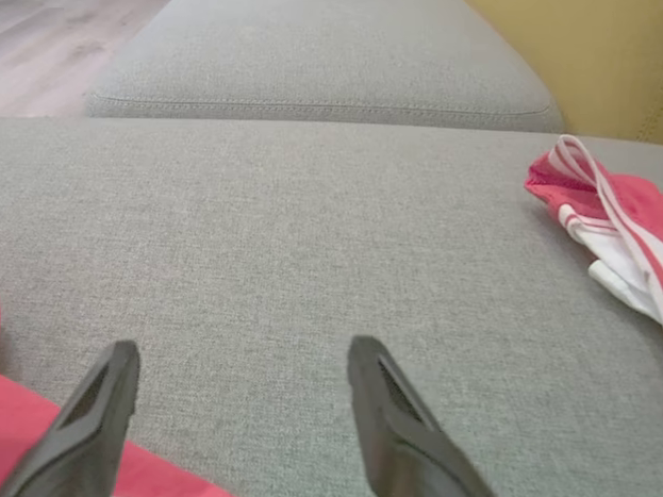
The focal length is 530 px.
1. Tell me which of the point at (217, 169) and the point at (88, 28) is more distant from the lens.
The point at (88, 28).
2. Which one is farther, camera-wise: the point at (418, 251) or the point at (13, 89)?
The point at (13, 89).
3. Please tell me the depth of the point at (129, 218) as seen from the camera. (in millimeters) No need to be exact.
271mm.
4. Is it the point at (284, 20) or the point at (300, 329) that's closer to the camera?
The point at (300, 329).
5. Measure the straight-line distance from the point at (418, 251) to the point at (300, 329). (in millimeters) No need to be exact.
84mm.
6. Next, the distance between the point at (129, 218) and the point at (284, 20). (in millimeters) No need to be exact.
543mm.
